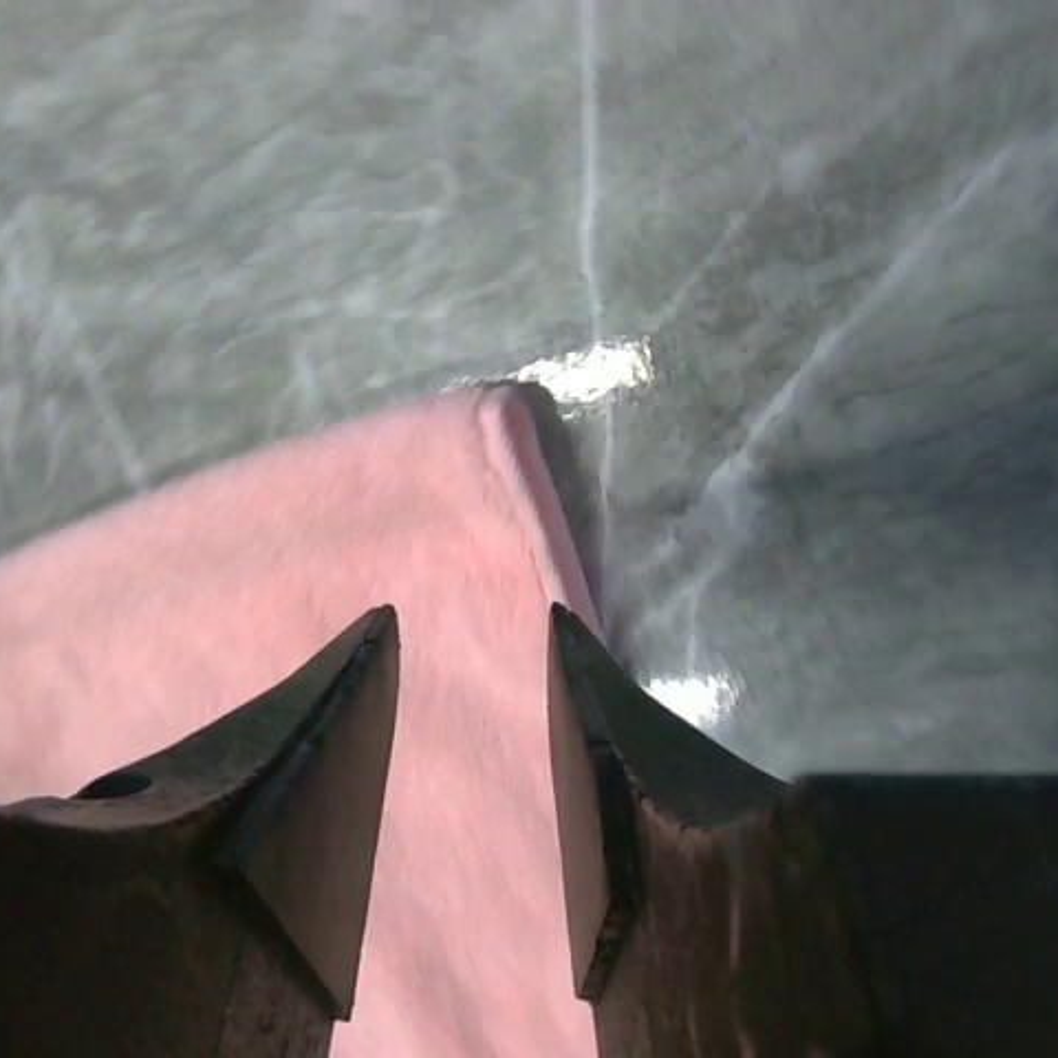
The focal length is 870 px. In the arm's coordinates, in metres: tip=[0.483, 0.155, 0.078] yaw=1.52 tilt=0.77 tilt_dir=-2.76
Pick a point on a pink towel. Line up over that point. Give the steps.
Pink towel: at (98, 644)
Where the gripper would land: (559, 570)
Gap right in the image ≈ -0.145 m
Gap up in the image ≈ -0.037 m
Image right, in the arm's axes = (cos(yaw), sin(yaw)) = (cos(1.52), sin(1.52)) = (0.051, 0.999)
Image up, in the arm's axes = (-sin(yaw), cos(yaw)) = (-0.999, 0.051)
Move = gap right * image right + gap up * image up = -0.145 * (0.051, 0.999) + (-0.037) * (-0.999, 0.051) = (0.030, -0.147) m
New position = tip + move = (0.483, 0.155) + (0.030, -0.147) = (0.513, 0.008) m
Length of the move = sqrt(0.030^2 + (-0.147)^2) = 0.150 m
Lined up to begin with (within 0.02 m)? 0.150 >= 0.02, so no
